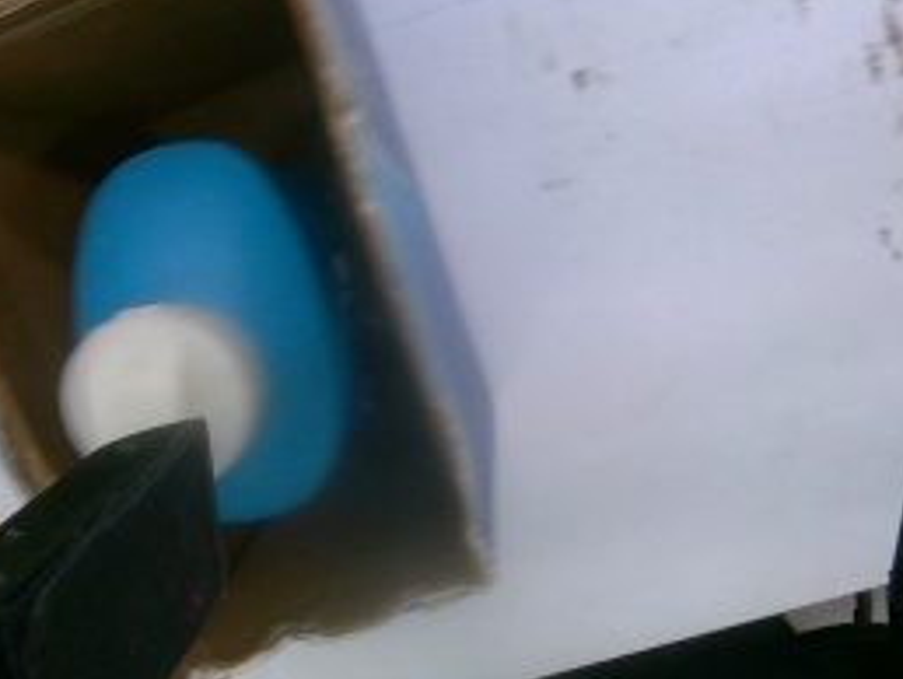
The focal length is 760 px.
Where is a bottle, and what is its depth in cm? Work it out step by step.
Position in the image: (211, 281)
Opposite edges: (75, 315), (340, 346)
Apparent size = √((340 - 75)² + (346 - 315)²) = 267 px
Actual size ≈ 5.7 cm
Depth = focal length × actual size / apparent size = 760 × 5.7 / 267 = 16.2 cm
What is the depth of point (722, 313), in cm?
33.7
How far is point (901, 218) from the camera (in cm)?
32.7
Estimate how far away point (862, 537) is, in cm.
37.4
